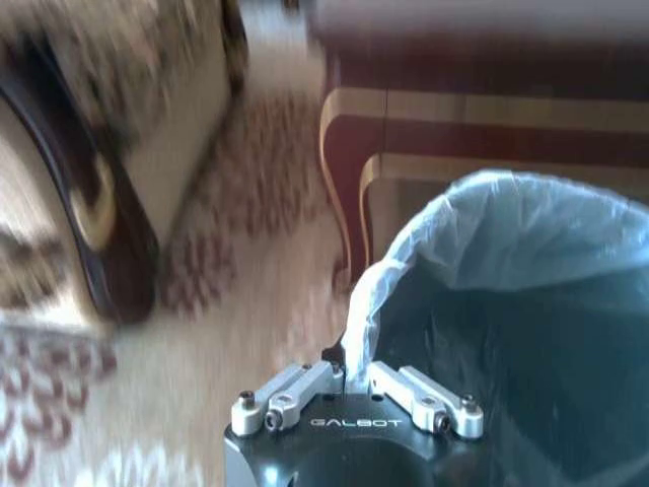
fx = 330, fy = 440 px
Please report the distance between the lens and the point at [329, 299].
89.5 centimetres
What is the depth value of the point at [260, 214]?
100.6 centimetres
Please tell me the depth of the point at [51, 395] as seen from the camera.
75.0 centimetres
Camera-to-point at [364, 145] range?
59.2 centimetres
